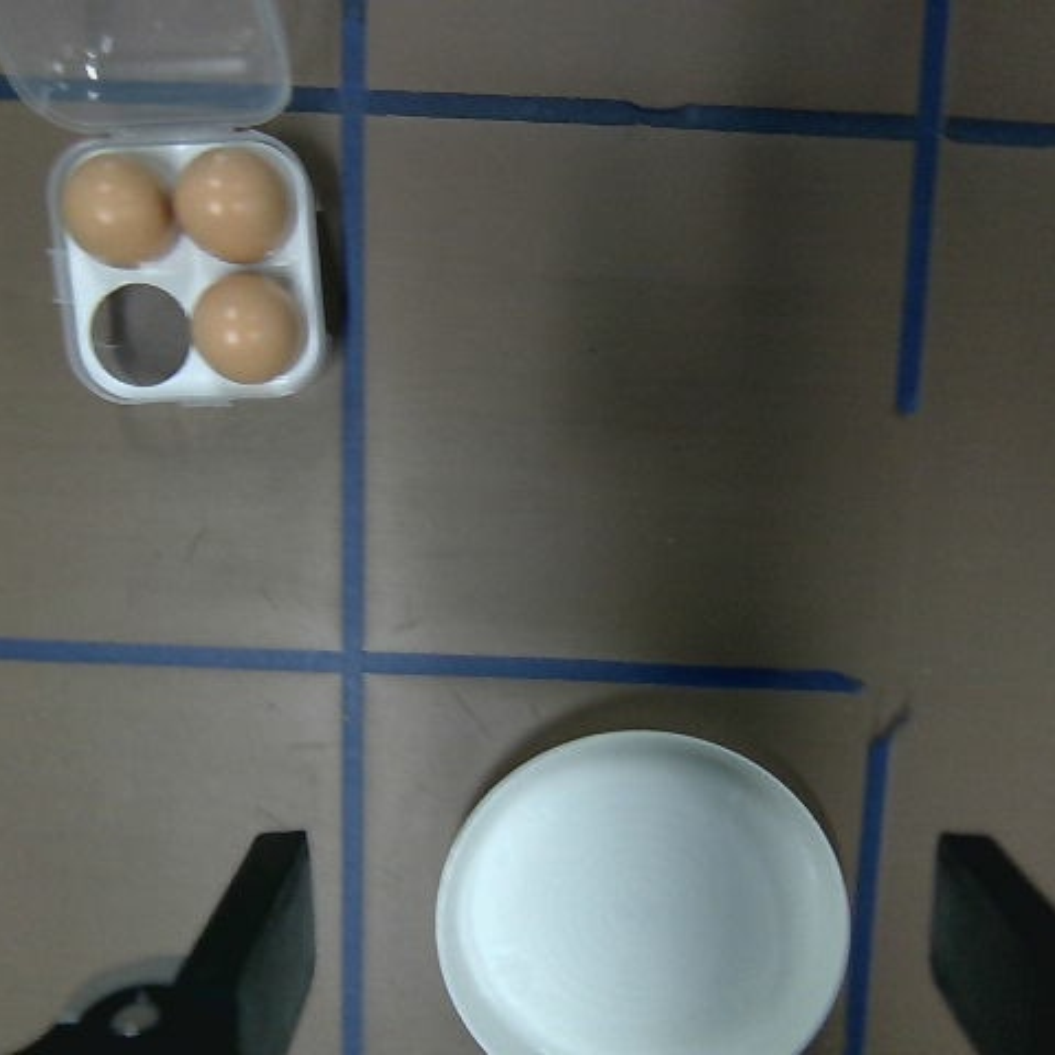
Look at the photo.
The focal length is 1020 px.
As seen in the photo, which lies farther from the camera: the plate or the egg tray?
From the camera's viewpoint, the farther of the plate and the egg tray is the plate.
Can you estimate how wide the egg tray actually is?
Side to side, the width of the egg tray is about 102 millimeters.
